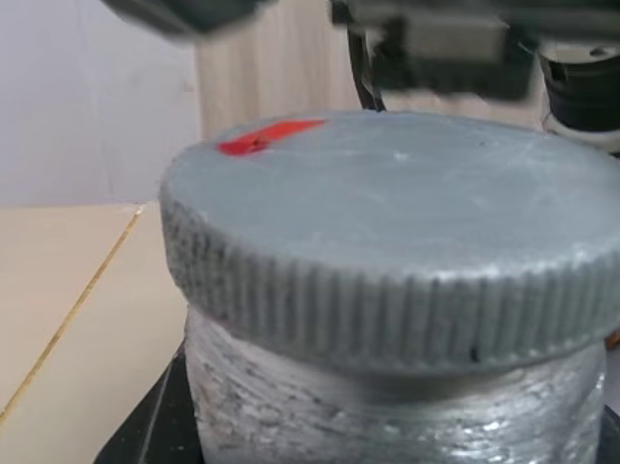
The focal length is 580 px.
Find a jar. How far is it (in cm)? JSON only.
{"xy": [406, 295], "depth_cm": 5.1}
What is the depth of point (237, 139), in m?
0.071
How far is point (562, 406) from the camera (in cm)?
5.6
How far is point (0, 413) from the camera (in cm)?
34.0
